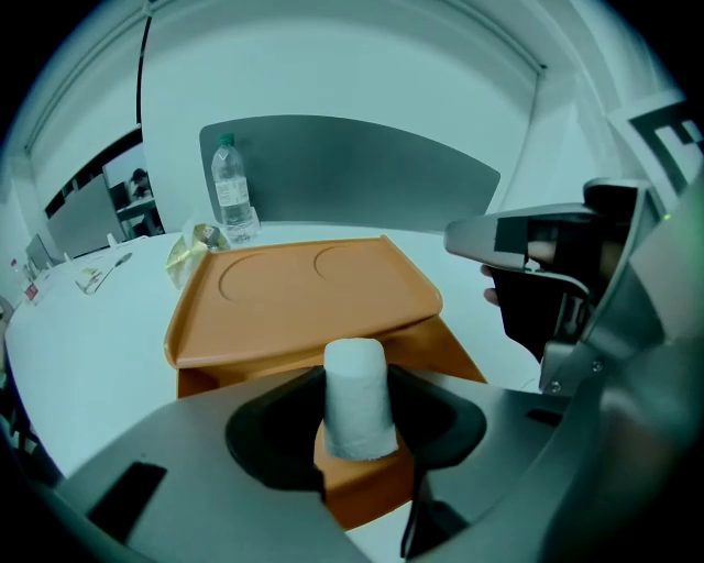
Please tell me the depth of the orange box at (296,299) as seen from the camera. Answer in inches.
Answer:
Approx. 6.0 in.
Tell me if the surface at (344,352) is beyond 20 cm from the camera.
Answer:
No.
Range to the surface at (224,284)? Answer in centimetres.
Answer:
Approx. 15.1 cm.
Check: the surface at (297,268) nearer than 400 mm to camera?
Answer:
Yes.
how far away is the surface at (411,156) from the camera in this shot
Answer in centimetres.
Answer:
Approx. 33.3 cm.
